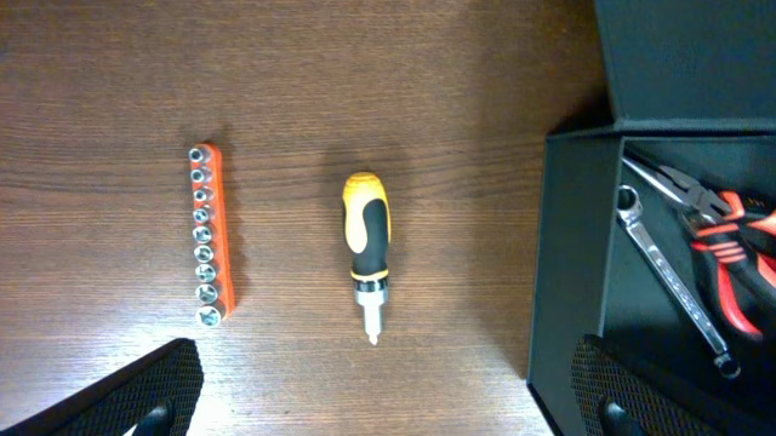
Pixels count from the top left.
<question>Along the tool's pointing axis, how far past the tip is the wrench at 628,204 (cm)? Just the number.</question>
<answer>16</answer>
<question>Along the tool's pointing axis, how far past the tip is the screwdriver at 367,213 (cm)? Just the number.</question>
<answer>15</answer>
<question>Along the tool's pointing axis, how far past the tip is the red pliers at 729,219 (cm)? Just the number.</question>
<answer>15</answer>
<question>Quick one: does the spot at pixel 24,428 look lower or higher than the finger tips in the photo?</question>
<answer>lower</answer>
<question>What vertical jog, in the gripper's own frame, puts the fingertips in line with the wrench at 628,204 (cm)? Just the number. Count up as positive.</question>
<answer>-3</answer>
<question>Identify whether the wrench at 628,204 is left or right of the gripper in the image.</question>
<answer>right</answer>
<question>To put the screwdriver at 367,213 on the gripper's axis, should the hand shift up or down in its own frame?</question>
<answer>down</answer>
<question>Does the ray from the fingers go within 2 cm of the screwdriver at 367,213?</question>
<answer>no</answer>
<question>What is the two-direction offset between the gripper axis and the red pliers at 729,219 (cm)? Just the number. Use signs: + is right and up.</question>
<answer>+21, -4</answer>
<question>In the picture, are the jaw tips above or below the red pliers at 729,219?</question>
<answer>below</answer>
